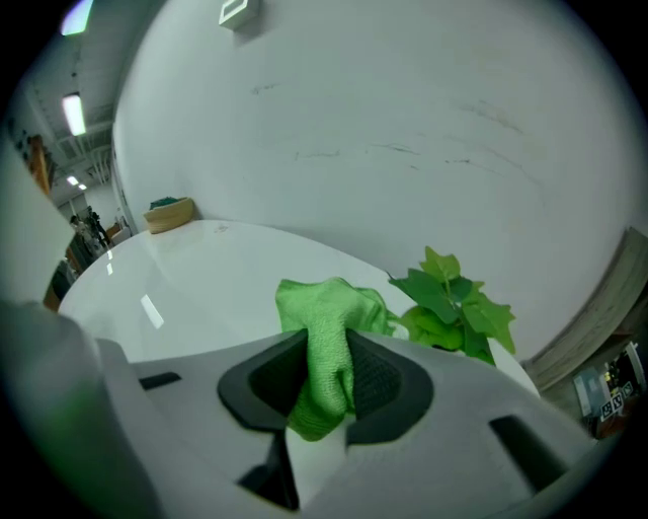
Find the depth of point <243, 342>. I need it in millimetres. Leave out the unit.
139
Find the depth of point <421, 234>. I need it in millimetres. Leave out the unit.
253
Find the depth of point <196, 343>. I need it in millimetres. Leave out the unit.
128
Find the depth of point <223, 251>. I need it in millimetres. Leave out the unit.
284
